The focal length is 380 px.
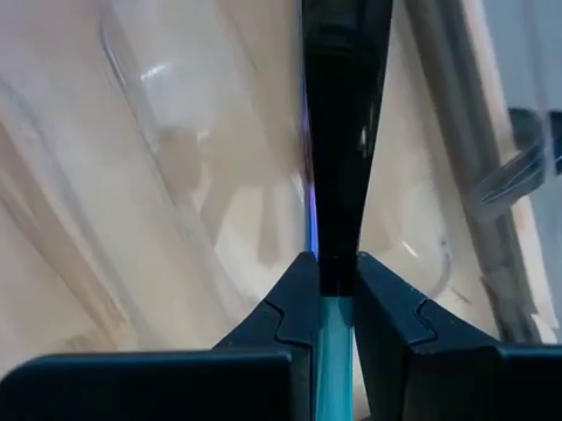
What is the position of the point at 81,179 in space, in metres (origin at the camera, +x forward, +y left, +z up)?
(0.203, 0.103, 0.016)

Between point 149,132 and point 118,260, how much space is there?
7.3 centimetres

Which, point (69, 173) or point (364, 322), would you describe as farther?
point (69, 173)

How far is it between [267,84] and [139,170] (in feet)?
0.264

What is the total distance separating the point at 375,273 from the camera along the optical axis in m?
0.089

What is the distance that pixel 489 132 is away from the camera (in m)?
0.201

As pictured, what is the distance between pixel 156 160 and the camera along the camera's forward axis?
20.4 cm

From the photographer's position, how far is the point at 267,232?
22.1 cm

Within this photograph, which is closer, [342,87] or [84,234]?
[342,87]

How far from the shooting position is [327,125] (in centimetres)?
8.6

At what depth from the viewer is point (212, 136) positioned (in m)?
0.204

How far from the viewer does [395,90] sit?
0.207 m

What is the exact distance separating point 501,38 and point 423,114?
2.30 inches

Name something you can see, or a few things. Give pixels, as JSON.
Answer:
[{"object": "slim teal-handled utensil", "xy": [334, 351]}]

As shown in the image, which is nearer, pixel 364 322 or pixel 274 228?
pixel 364 322

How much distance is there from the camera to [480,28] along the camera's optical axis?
18.7 centimetres

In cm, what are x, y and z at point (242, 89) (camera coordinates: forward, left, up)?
(20.0, 1.9, 6.3)

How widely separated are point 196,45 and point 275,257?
12.2 centimetres
